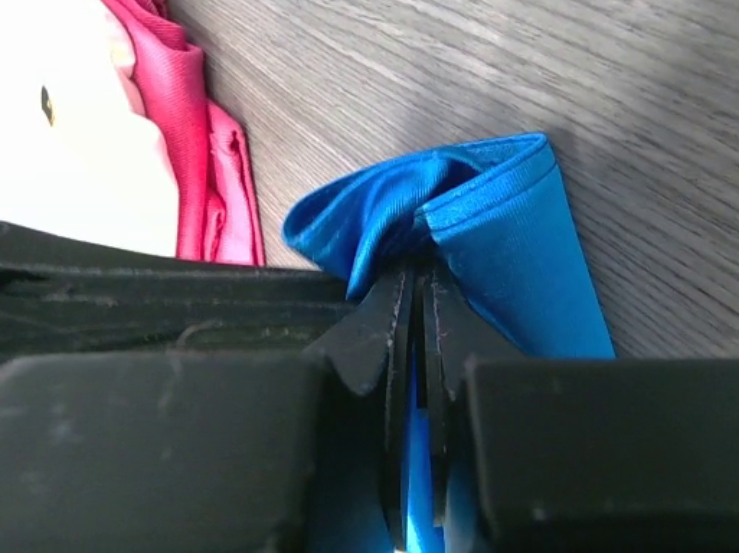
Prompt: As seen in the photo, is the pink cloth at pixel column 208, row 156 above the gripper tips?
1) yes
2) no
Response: 1) yes

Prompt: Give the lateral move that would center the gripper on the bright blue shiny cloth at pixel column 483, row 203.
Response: Right 1.3 cm

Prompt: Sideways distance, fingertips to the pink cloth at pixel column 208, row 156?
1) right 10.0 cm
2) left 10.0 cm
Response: 2) left 10.0 cm

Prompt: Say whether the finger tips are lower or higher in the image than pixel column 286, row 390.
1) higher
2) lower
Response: 1) higher

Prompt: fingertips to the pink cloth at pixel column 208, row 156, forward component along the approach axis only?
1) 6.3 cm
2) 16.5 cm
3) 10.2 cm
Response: 3) 10.2 cm

